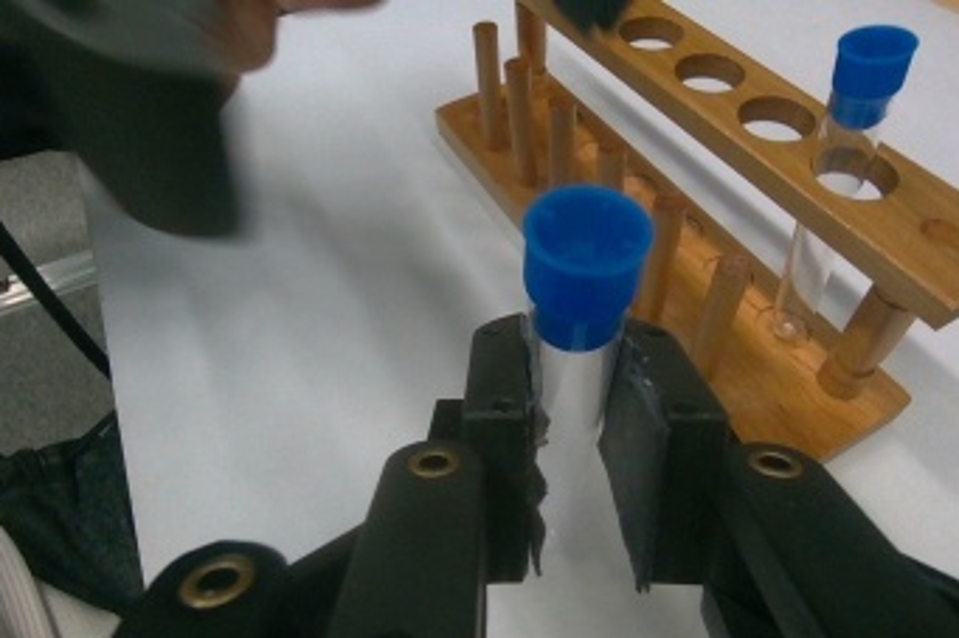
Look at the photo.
Q: Does the blue cap seen at (583,268) stretch wider than 3 cm?
A: No
B: Yes
A: A
Q: length the blue cap seen at (583,268) please
A: 4.1 cm
B: 1.9 cm
C: 8.6 cm
A: B
